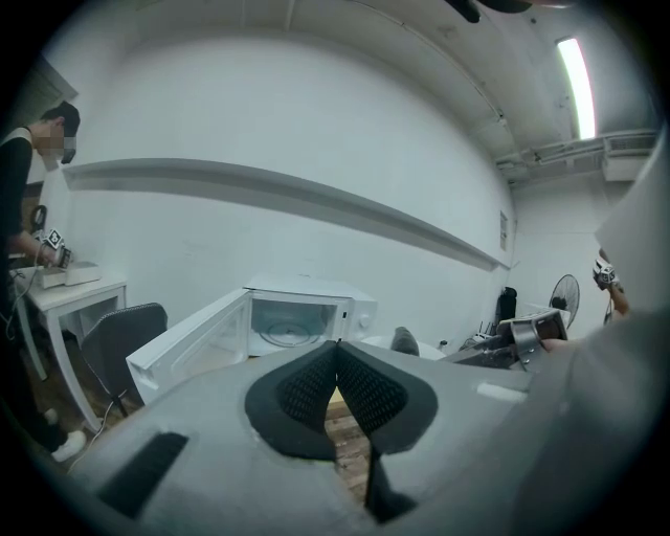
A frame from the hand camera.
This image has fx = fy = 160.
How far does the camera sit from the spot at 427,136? roughly 38.5 inches
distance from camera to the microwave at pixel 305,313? roughly 29.9 inches
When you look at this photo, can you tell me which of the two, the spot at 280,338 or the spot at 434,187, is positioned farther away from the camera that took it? the spot at 434,187
